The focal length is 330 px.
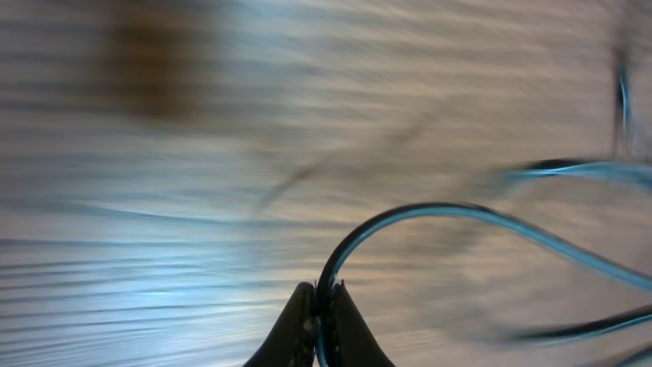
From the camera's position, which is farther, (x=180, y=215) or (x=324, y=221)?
(x=324, y=221)

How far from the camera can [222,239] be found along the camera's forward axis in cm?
13.1

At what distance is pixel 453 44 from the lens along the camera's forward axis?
0.134 meters

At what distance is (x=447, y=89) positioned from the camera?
14.2 cm

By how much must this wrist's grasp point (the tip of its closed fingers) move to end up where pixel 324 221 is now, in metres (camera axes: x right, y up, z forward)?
(0.000, 0.017, 0.051)

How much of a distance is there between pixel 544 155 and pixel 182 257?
19.1 centimetres

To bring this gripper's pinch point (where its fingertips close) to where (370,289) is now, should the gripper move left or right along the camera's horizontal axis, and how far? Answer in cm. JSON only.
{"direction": "right", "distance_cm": 2.4}

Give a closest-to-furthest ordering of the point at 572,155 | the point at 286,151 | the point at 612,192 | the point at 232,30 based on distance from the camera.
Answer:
1. the point at 232,30
2. the point at 286,151
3. the point at 572,155
4. the point at 612,192

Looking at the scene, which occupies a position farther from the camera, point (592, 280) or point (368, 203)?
point (592, 280)

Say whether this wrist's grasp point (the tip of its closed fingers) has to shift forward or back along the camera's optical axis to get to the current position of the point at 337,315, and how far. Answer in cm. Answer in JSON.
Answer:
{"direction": "back", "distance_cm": 2.3}

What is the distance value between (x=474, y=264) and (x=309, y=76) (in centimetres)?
15.3

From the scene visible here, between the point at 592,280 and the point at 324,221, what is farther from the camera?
the point at 592,280

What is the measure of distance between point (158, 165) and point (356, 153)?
0.074m

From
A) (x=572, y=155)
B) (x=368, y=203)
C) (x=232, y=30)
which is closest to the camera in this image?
(x=232, y=30)

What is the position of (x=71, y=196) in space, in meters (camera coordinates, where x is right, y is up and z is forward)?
(-0.082, -0.004, 0.106)

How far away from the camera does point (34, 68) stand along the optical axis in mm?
90

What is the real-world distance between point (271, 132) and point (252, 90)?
16mm

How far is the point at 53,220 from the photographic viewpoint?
0.106 meters

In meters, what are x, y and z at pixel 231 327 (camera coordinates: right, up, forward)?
(-0.044, -0.066, 0.151)

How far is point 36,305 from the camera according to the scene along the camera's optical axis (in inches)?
4.54

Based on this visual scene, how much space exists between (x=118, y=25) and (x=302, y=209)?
0.286 ft

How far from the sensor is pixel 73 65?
0.093 m

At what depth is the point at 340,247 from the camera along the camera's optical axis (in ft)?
0.500

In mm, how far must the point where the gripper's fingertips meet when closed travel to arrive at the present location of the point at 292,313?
23

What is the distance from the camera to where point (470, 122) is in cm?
15.4

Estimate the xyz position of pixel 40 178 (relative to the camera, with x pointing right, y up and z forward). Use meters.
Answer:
(-0.088, 0.002, 0.101)

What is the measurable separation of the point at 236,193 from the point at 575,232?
0.233m
